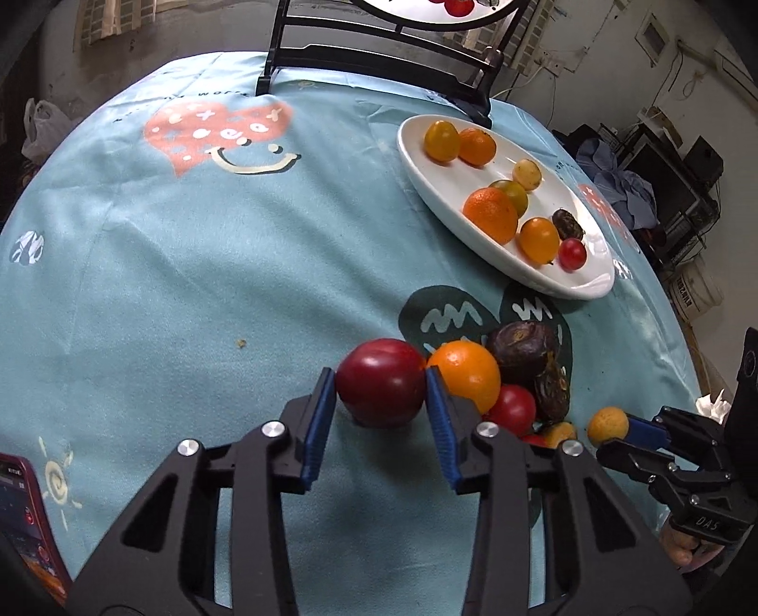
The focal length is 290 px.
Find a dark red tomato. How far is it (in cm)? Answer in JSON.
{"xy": [383, 377], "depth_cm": 10.9}
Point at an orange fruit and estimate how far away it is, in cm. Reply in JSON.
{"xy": [469, 368], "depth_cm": 12.4}
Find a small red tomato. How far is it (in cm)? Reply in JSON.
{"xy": [514, 411], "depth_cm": 12.7}
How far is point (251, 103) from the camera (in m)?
0.245
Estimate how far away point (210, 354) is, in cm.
12.1
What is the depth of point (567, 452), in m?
0.061
